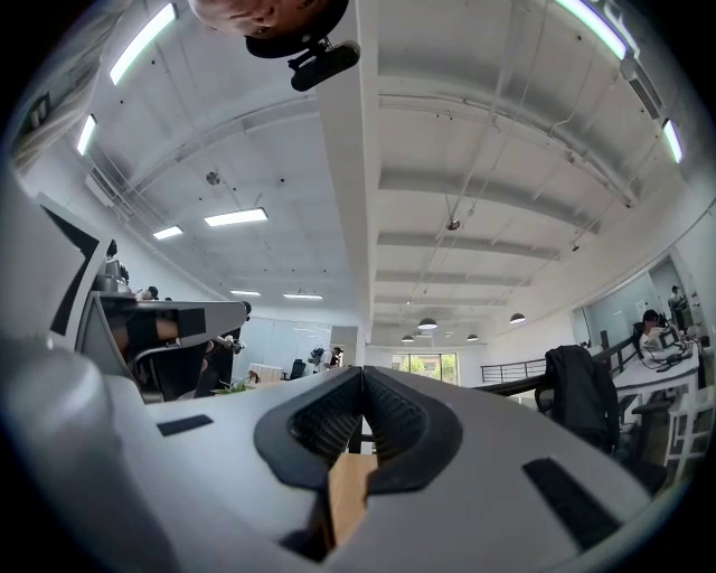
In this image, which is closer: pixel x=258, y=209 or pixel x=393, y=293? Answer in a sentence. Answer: Comparing pixel x=258, y=209 with pixel x=393, y=293, the nearer to the camera is pixel x=258, y=209.
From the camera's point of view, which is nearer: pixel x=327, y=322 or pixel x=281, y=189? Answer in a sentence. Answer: The nearer to the camera, of pixel x=327, y=322 and pixel x=281, y=189, is pixel x=281, y=189.
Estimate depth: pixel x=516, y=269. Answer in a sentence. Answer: Relative to the camera, pixel x=516, y=269 sits at a depth of 4.04 m.
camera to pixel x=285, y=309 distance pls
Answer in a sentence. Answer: Looking through the camera, pixel x=285, y=309 is about 6.00 m away.
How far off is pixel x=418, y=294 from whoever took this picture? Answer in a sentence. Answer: The distance between the camera and pixel x=418, y=294 comes out to 5.64 m.
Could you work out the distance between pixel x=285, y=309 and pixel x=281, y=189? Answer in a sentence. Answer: As the crow flies, pixel x=285, y=309 to pixel x=281, y=189 is 4.51 m.
